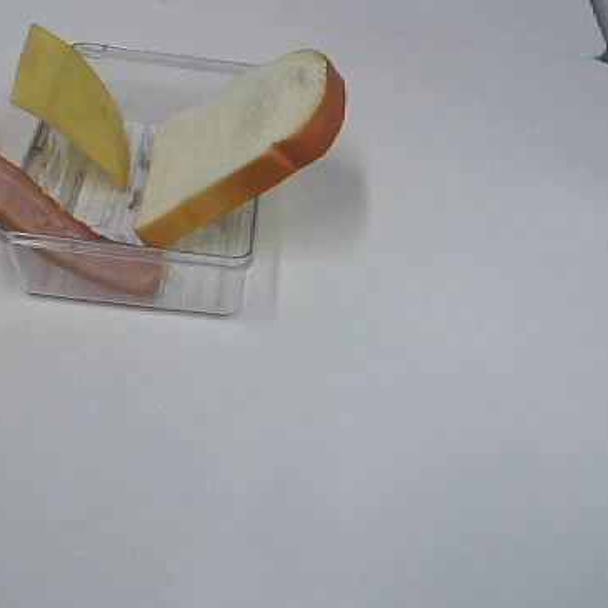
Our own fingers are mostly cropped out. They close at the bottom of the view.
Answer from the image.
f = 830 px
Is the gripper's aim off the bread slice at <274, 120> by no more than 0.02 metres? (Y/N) N
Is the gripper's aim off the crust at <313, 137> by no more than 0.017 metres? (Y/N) N
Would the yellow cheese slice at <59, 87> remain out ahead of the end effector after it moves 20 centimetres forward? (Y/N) Y
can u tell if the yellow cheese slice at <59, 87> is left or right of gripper Left
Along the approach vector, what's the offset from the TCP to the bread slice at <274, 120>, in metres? 0.36 metres
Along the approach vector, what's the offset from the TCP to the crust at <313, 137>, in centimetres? 34 centimetres
